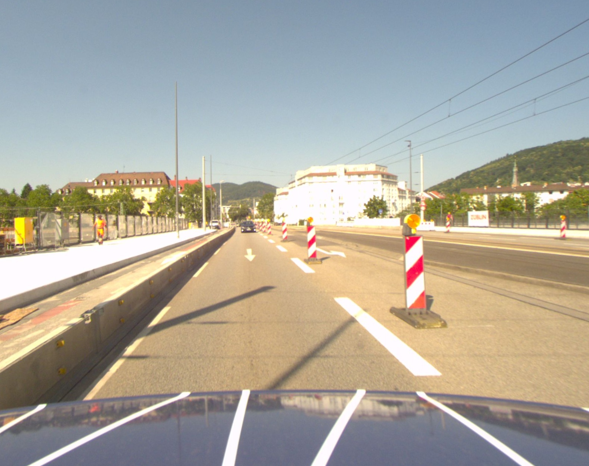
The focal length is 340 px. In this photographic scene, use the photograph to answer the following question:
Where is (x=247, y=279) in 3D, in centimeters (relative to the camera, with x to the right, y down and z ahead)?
(-134, 122, 907)

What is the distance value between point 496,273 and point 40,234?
56.7 ft

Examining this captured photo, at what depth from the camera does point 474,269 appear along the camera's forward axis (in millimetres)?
9351

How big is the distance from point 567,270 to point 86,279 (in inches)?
486

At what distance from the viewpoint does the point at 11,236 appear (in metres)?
12.3

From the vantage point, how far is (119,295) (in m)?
7.23

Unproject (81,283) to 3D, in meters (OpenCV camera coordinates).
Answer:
(-5.66, 1.34, 8.29)

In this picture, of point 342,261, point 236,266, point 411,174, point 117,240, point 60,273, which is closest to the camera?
point 60,273

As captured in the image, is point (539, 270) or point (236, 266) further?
point (236, 266)

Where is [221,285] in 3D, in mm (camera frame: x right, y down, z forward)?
(-1910, 1287, 8357)

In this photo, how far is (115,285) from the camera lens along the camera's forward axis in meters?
8.33

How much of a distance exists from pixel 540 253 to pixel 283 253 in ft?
30.6

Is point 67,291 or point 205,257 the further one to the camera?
point 205,257

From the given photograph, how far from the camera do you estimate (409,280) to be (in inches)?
342

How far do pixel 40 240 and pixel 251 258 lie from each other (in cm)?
995

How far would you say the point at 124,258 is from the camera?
42.5 ft

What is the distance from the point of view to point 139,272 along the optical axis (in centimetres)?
1045

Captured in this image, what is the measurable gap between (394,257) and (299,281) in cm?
466

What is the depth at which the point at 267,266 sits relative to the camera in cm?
1150

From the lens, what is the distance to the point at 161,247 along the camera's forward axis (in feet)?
58.2

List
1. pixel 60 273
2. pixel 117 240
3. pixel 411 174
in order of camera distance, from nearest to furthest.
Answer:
pixel 60 273 → pixel 117 240 → pixel 411 174

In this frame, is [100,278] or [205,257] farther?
[205,257]

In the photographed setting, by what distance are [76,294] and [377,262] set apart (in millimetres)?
9035
